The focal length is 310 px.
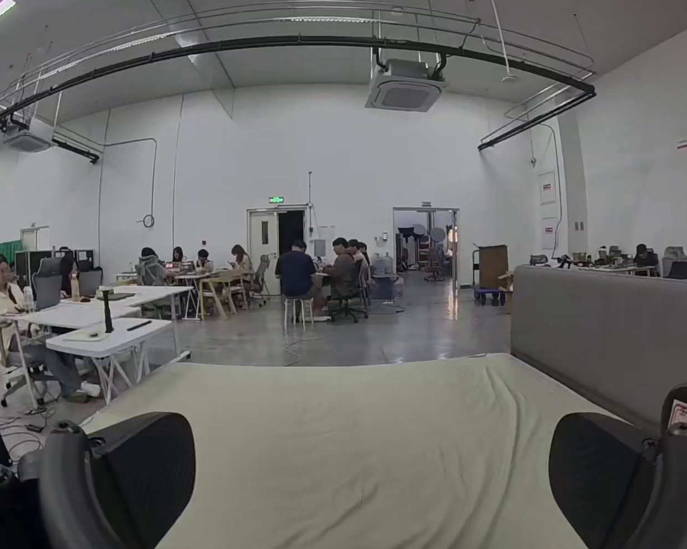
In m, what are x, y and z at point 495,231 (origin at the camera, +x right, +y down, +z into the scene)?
(3.950, -1.107, 7.490)

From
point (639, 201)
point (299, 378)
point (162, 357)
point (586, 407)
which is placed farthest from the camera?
point (639, 201)

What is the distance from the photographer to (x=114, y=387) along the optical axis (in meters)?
1.331

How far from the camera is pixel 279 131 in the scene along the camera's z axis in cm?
701.3

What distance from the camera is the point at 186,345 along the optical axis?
355.8cm

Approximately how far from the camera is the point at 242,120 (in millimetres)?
6929

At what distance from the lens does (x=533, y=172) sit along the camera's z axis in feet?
24.462

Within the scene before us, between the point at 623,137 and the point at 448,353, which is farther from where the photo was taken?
the point at 623,137

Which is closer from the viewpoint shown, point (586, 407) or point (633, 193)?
point (586, 407)

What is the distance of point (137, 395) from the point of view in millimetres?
1179

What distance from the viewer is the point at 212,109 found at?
6.845 metres

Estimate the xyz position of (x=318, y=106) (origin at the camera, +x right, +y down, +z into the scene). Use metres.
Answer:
(-0.675, -4.112, 7.007)

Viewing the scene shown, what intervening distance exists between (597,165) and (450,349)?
21.603 ft

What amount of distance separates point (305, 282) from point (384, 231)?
361.1 cm

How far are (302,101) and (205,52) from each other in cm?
425.0

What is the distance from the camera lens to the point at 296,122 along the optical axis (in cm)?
702.0

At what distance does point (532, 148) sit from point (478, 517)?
30.780ft

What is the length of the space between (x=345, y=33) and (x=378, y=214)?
4.091m

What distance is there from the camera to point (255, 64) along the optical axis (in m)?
5.880

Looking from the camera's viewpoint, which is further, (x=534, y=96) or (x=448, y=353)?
(x=534, y=96)

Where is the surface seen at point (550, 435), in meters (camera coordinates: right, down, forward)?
(0.670, 0.548, 0.804)

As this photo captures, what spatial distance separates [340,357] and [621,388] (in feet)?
8.946

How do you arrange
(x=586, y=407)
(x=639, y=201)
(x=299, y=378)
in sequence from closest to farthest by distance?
(x=586, y=407)
(x=299, y=378)
(x=639, y=201)
